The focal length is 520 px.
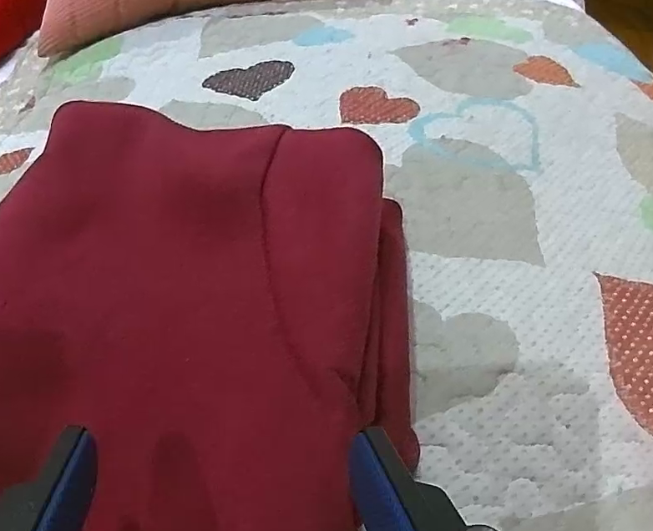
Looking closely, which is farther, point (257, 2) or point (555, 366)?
point (257, 2)

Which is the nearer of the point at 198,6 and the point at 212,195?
the point at 212,195

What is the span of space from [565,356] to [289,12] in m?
0.476

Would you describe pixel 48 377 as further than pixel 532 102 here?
No

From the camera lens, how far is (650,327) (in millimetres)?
220

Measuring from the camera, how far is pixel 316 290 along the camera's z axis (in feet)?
0.577

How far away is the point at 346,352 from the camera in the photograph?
161mm

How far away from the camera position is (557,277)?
9.70 inches

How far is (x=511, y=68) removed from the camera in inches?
16.14

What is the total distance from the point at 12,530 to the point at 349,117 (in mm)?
341

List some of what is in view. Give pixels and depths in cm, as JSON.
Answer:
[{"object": "bed", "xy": [630, 182], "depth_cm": 30.0}]

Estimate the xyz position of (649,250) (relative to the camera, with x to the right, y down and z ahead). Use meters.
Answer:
(0.189, -0.012, 0.256)

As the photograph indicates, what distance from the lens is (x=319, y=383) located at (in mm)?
153

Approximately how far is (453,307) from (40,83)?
0.473m

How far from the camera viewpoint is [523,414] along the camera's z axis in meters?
0.197

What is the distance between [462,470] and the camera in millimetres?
183

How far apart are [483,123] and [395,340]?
20.9cm

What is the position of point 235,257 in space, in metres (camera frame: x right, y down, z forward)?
(-0.034, -0.003, 0.190)
